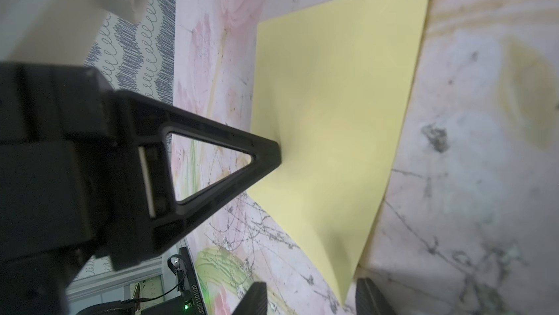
Robot, how far are your fingertips from the paper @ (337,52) (inches)? Tell me briefly.

Around 4.0 inches to the paper.

